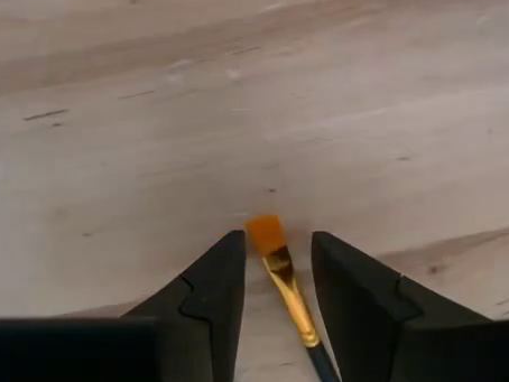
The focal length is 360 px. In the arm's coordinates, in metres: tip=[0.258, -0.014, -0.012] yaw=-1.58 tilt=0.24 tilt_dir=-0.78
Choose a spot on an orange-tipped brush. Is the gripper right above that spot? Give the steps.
Orange-tipped brush: pixel (284, 276)
Where the gripper would land: (279, 249)
Error right in the picture ≈ 0.002 m
Error up in the picture ≈ -0.009 m
Picture right, in the arm's axes = (cos(yaw), sin(yaw)) = (cos(-1.58), sin(-1.58)) = (-0.009, -1.000)
Picture up, in the arm's axes = (-sin(yaw), cos(yaw)) = (1.000, -0.009)
Move = error right * picture right + error up * picture up = 0.002 * (-0.009, -1.000) + (-0.009) * (1.000, -0.009) = (-0.009, -0.002) m
Target = tip + move = (0.258, -0.014) + (-0.009, -0.002) = (0.249, -0.016) m
Length of the move = sqrt((-0.009)^2 + (-0.002)^2) = 0.009 m
Lined up (within 0.02 m)? 0.009 < 0.02, so yes
